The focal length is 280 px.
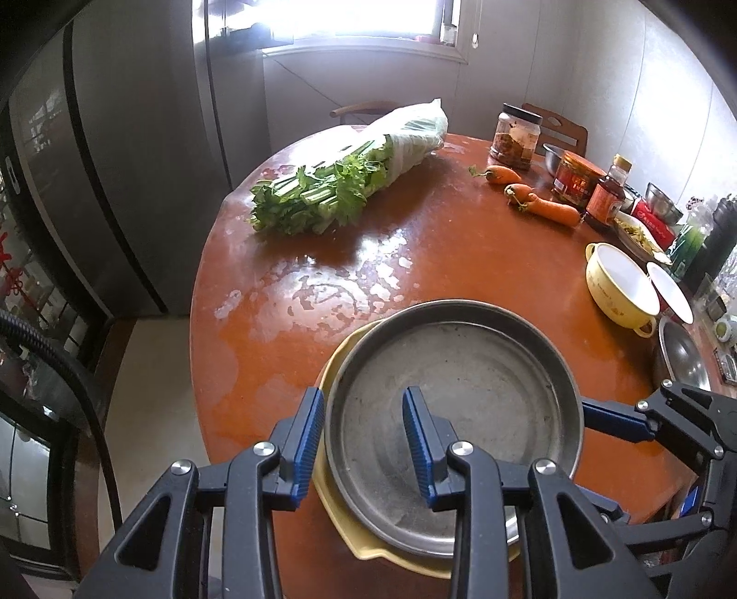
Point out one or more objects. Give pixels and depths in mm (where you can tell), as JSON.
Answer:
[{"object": "red-labelled jar", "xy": [577, 179], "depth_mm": 359}, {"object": "dark sauce bottle", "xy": [607, 196]}, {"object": "white plastic bag", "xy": [414, 131]}, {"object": "glass jar", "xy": [515, 136]}, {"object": "shallow dish", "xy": [343, 515], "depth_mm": 104}, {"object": "metal pan", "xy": [454, 392], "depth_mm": 141}]

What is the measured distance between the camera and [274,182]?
0.25m

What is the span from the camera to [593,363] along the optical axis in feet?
0.66

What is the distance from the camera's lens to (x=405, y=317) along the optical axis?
154 millimetres

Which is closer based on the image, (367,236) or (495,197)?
(367,236)

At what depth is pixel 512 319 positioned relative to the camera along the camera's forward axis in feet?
0.48

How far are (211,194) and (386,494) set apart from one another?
848mm

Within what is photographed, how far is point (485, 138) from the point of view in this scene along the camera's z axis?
1.14 metres

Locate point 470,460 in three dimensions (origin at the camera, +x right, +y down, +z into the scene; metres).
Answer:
(0.031, 0.041, 0.072)

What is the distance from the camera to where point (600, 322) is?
0.23m

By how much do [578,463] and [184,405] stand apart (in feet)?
3.76

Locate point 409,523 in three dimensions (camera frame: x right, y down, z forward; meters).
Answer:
(0.021, 0.096, 0.108)

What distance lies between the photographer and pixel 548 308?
0.778 ft

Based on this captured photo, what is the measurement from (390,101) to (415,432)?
4.568ft

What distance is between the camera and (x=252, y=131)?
2.754ft

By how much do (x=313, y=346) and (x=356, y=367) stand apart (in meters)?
0.07

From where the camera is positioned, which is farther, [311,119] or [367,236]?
[311,119]

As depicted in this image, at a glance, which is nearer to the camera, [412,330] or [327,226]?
[412,330]
